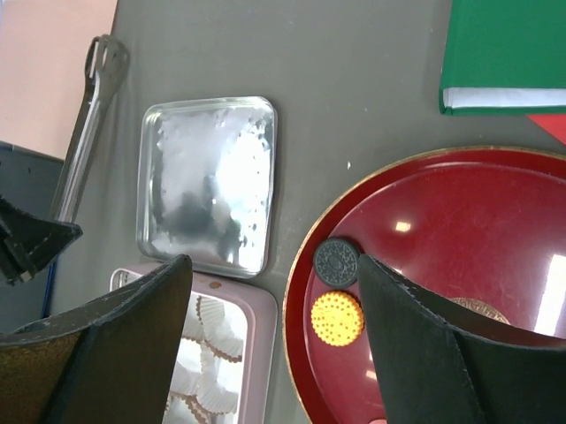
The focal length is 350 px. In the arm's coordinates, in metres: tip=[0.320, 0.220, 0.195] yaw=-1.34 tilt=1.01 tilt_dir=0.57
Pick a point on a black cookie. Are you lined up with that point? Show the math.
Black cookie: pixel (337, 261)
Where the gripper would land if lowered straight down: (368, 247)
Error right in the picture ≈ -0.025 m
Error up in the picture ≈ -0.013 m
Picture right, in the arm's axes = (cos(yaw), sin(yaw)) = (cos(-1.34), sin(-1.34)) = (0.229, -0.973)
Picture up, in the arm's axes = (-sin(yaw), cos(yaw)) = (0.973, 0.229)
Move = error right × picture right + error up × picture up = -0.025 × (0.229, -0.973) + (-0.013) × (0.973, 0.229) = (-0.018, 0.021) m
Target = tip + move = (0.320, 0.220) + (-0.018, 0.021) = (0.302, 0.241) m
Distance to move = √((-0.018)² + 0.021²) = 0.028 m
Lined up (within 0.02 m)? 0.028 ≥ 0.02, so no
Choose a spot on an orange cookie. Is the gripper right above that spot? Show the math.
Orange cookie: pixel (337, 318)
Where the gripper would land if lowered straight down: (368, 247)
Error right in the picture ≈ -0.026 m
Error up in the picture ≈ -0.063 m
Picture right, in the arm's axes = (cos(yaw), sin(yaw)) = (cos(-1.34), sin(-1.34)) = (0.229, -0.973)
Picture up, in the arm's axes = (-sin(yaw), cos(yaw)) = (0.973, 0.229)
Move = error right × picture right + error up × picture up = -0.026 × (0.229, -0.973) + (-0.063) × (0.973, 0.229) = (-0.067, 0.011) m
Target = tip + move = (0.320, 0.220) + (-0.067, 0.011) = (0.253, 0.231) m
Distance to move = √((-0.067)² + 0.011²) = 0.068 m
Lined up (within 0.02 m)? 0.068 ≥ 0.02, so no
